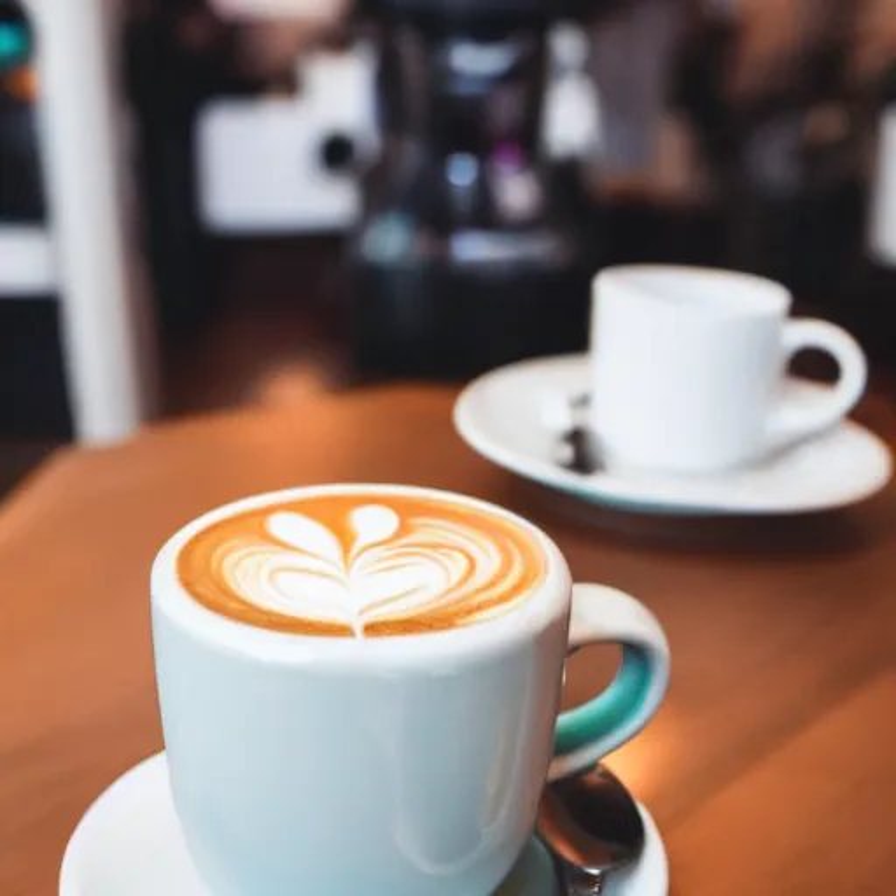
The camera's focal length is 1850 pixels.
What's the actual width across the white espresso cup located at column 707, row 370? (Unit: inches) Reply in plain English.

I'd say 3.5 in.

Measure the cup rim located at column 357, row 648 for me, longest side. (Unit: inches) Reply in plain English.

Probably 3.3 in.

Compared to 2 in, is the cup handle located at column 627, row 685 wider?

no

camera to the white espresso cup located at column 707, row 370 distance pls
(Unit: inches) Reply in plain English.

Estimated at 23.4 in.

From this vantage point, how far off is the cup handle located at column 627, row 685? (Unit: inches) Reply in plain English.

16.3 in, roughly.

